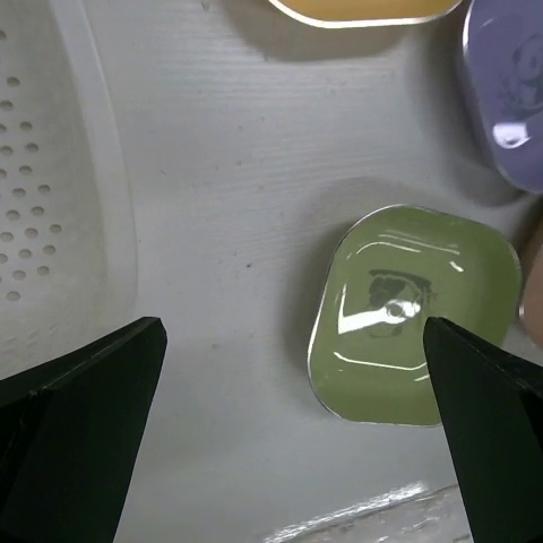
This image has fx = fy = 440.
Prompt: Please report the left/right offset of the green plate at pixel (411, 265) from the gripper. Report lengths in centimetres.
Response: right by 7.7cm

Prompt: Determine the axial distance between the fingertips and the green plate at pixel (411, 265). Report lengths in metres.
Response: ~0.121m

